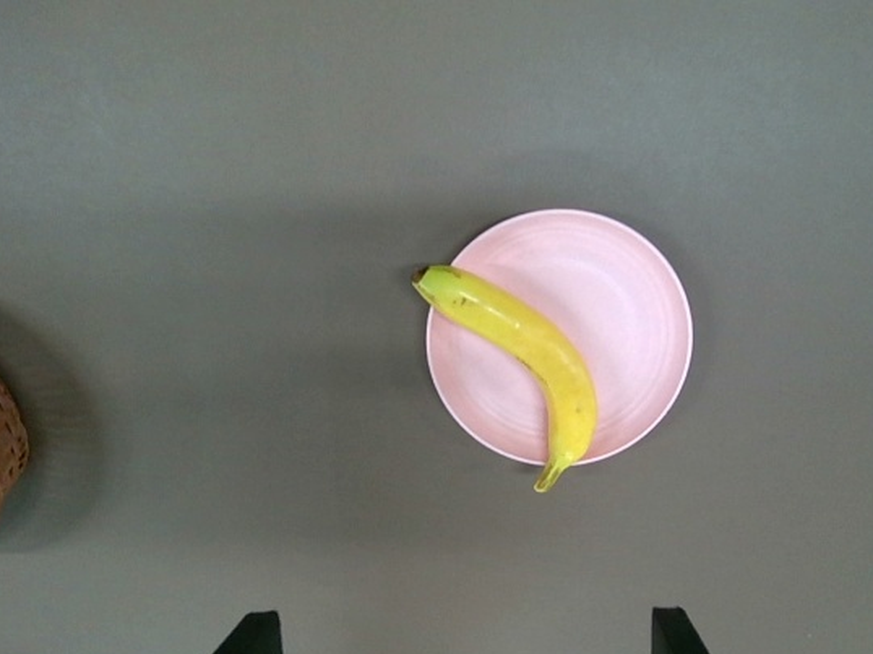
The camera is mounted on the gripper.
Q: Could you estimate how far the pink plate near (x=636, y=325) is from the fingertips of the gripper? Use cm. A rough figure will do. Leave out the unit.
A: 35
